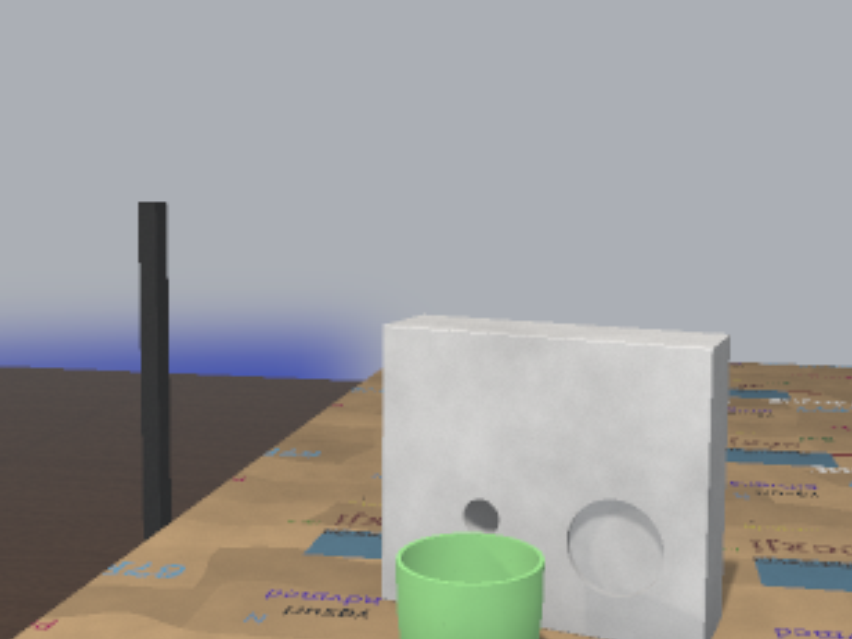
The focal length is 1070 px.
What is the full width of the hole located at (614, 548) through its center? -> around 45 mm
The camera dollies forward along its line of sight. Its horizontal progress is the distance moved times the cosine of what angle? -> around 8°
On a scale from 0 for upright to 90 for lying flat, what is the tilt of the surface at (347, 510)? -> around 90°
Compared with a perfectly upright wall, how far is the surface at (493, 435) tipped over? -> around 0°
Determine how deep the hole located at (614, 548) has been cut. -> around 5 mm
